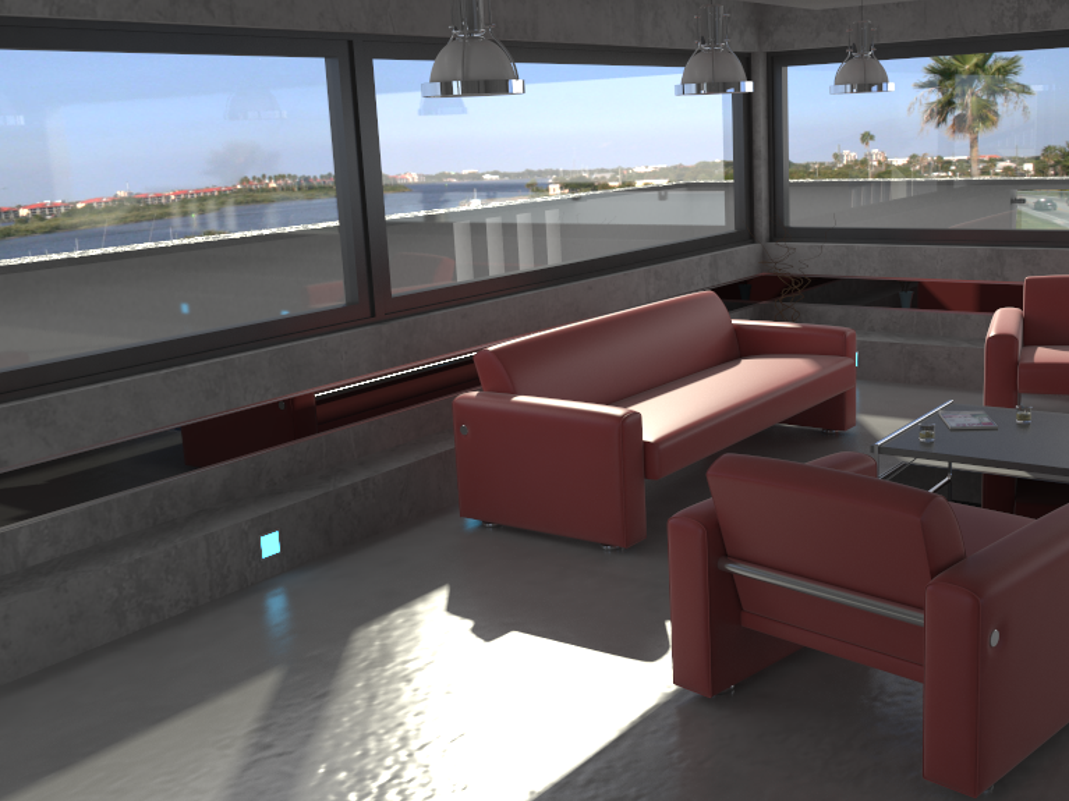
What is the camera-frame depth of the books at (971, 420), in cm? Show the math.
Edges: (938, 413), (997, 429)
Physical size across the view ~ 30.8 cm
Apparent size = sqrt((997 - 938)**2 + (429 - 413)**2) = 61 px
Focal length ~ 1240 px
Distance from the camera = focal length * physical size / apparent size = 1240 * 30.8 / 61 = 626.1 cm
